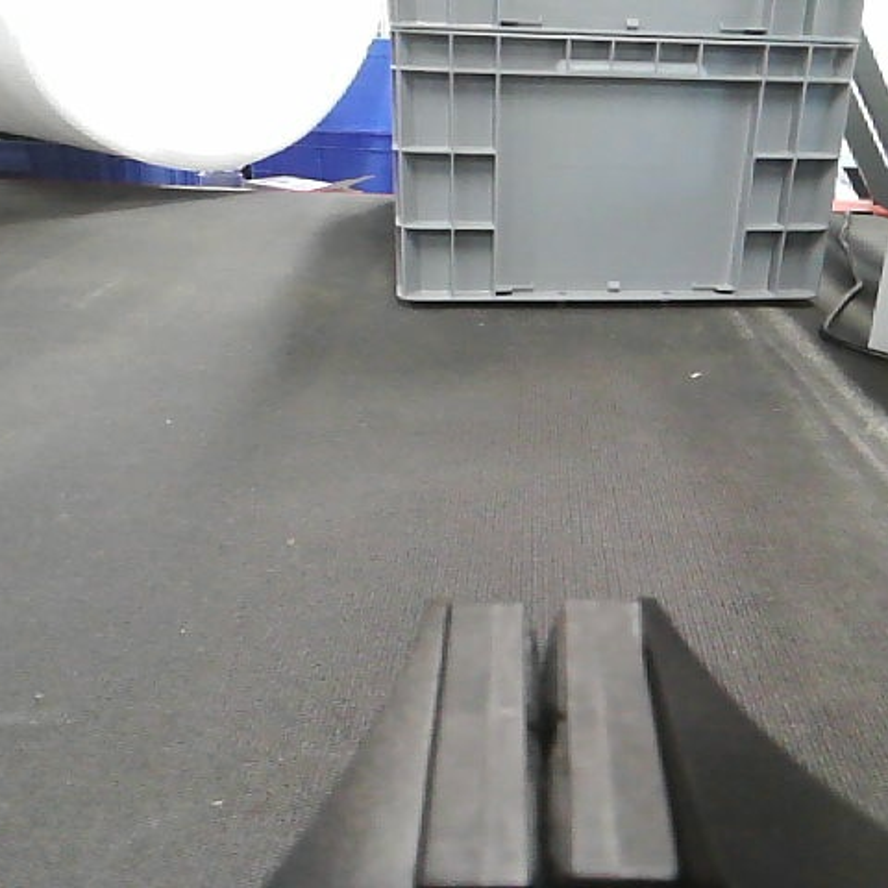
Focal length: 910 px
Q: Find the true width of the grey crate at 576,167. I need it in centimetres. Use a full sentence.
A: The grey crate at 576,167 measures 21.8 cm across.
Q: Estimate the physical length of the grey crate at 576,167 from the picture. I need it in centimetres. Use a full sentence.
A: Based on the photo, the length of the grey crate at 576,167 is estimated at 37.6 cm.
